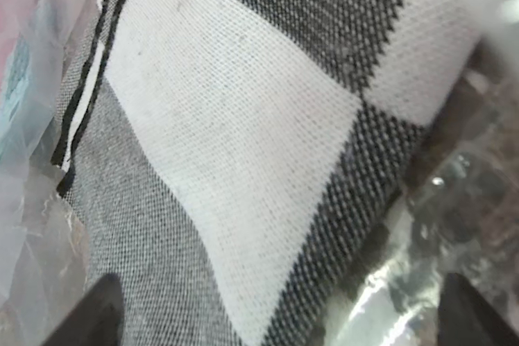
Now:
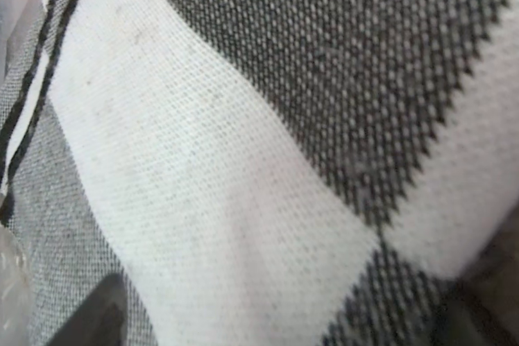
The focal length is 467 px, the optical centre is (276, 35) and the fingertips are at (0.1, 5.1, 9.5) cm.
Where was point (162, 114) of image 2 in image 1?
[200, 61]
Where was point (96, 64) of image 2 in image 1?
[145, 38]
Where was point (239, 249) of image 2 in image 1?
[265, 145]
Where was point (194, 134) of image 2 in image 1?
[226, 71]
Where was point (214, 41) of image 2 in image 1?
out of view
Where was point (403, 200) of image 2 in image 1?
[377, 66]
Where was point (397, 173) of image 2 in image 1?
[372, 49]
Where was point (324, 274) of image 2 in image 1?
[325, 137]
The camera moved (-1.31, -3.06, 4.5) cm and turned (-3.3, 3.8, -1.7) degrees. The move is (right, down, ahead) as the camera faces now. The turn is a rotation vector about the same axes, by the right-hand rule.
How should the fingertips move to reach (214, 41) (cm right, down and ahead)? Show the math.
Same point in image 1: out of view, so can't triangulate
Depth by eye ≈ 13.6 cm
Right of the camera = (x - centre x) · depth / focal length = (214 - 276) · 13.6 / 467 = -1.8 cm
Down from the camera = (y - centre y) · depth / focal length = (41 - 35) · 13.6 / 467 = 0.2 cm
Offset = (right, down, depth) - fingertips = (-1.8, 0.2, 13.6) - (0.1, 5.1, 9.5) = (-1.9, -4.9, 4.1) cm
Would the fingertips close on that exact spot? no
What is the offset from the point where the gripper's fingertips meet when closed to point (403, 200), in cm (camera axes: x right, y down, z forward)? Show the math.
Same point in image 1: (377, 66)
Lens distortion: small
Corrected for the turn = (377, 66) rotated by (3.3, -3.8, 1.7) degrees = (344, 41)
Parallax in y = 41 - 200 = -159 px
Pixels from centre = 41 - 35 = 6 px
Depth = (focal length · move down - pixels from centre · move ahead) / parallax = (467 · (-3.06) - 6 · 4.5) / (-159) = (-1429.02 - 27) / (-159) = -1456.02 / (-159) = 9.2 cm
Right of the camera ≈ 2.5 cm
Down from the camera ≈ 3.0 cm
Offset = (right, down, depth) - fingertips = (2.5, 3.0, 9.2) - (0.1, 5.1, 9.5) = (2.4, -2.1, -0.3) cm
Would the fingertips close on that exact spot? no
